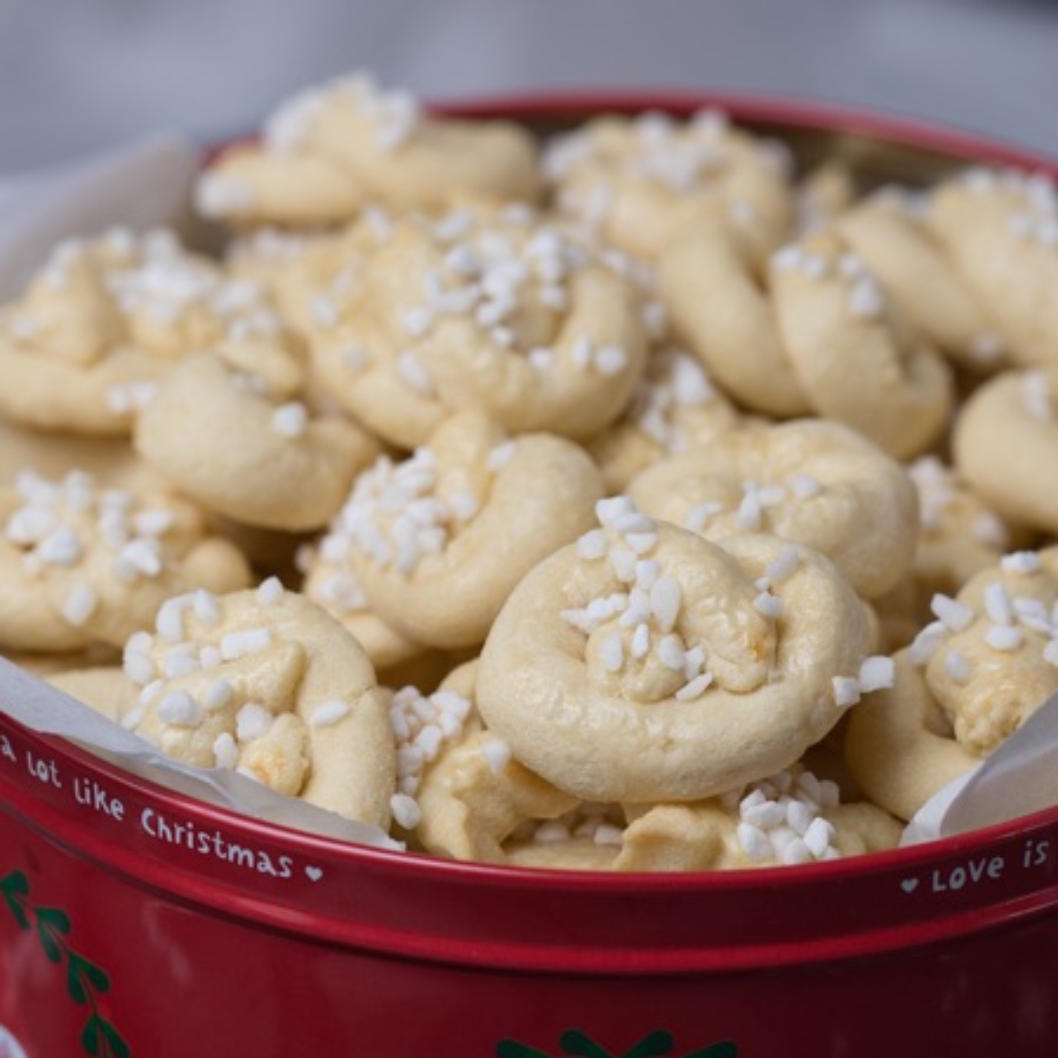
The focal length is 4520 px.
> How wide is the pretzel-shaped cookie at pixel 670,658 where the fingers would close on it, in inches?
2.0
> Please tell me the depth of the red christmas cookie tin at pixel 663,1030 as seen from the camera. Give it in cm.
57.1
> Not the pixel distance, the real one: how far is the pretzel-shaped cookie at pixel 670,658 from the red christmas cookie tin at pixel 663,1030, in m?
0.047
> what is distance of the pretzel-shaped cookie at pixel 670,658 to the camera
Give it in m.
0.574
